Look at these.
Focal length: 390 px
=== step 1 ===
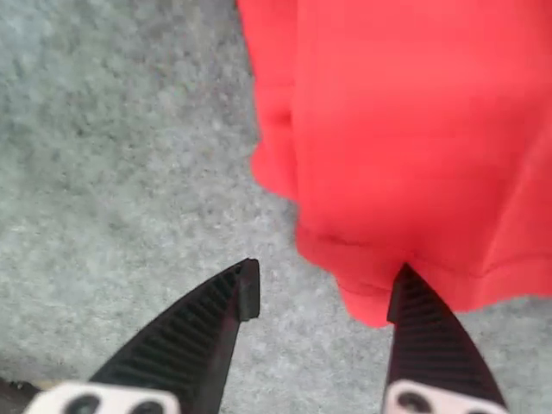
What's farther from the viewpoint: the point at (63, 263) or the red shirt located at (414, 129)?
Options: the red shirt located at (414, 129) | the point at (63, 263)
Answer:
the point at (63, 263)
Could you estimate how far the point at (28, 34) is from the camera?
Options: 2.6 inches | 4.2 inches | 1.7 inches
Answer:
4.2 inches
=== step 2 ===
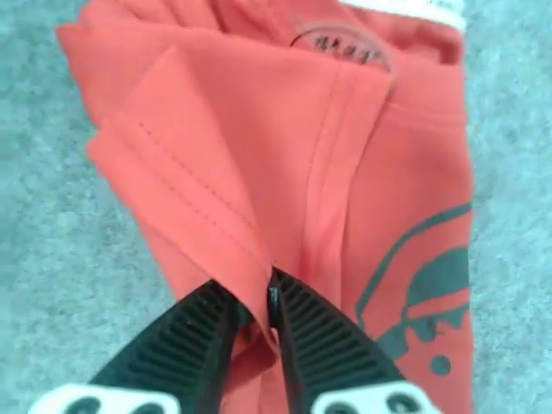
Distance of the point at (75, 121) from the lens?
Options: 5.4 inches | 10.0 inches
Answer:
5.4 inches
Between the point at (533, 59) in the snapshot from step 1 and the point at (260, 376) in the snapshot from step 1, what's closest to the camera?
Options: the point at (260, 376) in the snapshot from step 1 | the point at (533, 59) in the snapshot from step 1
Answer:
the point at (533, 59) in the snapshot from step 1
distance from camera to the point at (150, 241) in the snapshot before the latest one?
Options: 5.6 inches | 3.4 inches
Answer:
5.6 inches
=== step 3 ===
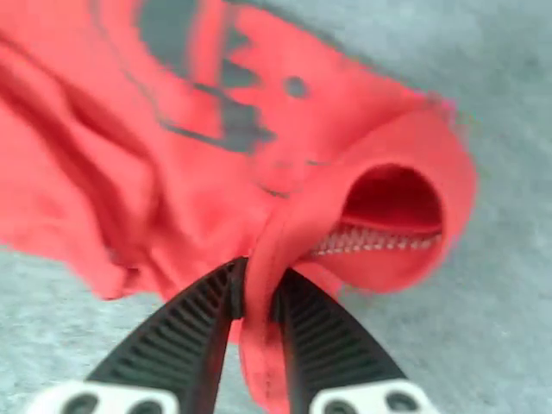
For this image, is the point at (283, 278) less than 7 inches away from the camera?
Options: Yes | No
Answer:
Yes
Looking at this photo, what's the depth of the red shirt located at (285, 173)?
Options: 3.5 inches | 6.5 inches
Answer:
6.5 inches
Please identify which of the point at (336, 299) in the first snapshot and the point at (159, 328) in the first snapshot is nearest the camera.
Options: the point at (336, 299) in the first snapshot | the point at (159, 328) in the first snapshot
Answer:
the point at (159, 328) in the first snapshot
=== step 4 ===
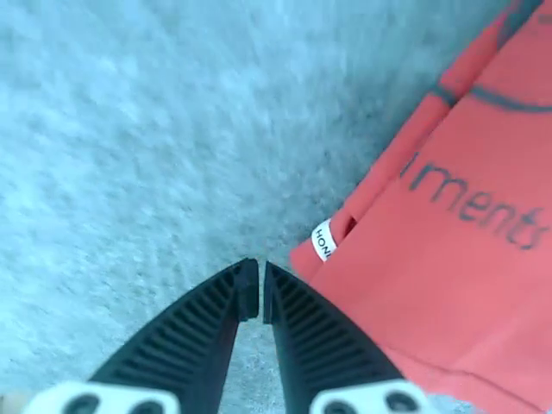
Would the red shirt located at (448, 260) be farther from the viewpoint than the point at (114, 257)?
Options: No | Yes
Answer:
No
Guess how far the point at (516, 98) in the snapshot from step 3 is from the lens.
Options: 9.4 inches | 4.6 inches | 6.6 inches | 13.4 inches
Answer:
6.6 inches
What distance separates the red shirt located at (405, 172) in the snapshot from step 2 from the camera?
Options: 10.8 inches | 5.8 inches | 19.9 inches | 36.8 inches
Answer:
5.8 inches
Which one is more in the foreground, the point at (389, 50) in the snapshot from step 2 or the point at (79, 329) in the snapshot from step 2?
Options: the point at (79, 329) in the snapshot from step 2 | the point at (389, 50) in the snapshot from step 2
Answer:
the point at (389, 50) in the snapshot from step 2
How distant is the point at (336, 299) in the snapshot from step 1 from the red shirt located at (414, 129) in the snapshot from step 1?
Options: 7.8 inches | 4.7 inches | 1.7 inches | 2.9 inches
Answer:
2.9 inches
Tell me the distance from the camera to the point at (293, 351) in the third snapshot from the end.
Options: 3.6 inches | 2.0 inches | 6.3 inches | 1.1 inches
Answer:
3.6 inches
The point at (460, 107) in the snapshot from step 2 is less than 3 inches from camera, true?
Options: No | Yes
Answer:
No
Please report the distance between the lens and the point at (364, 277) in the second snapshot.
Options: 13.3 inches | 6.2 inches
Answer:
6.2 inches
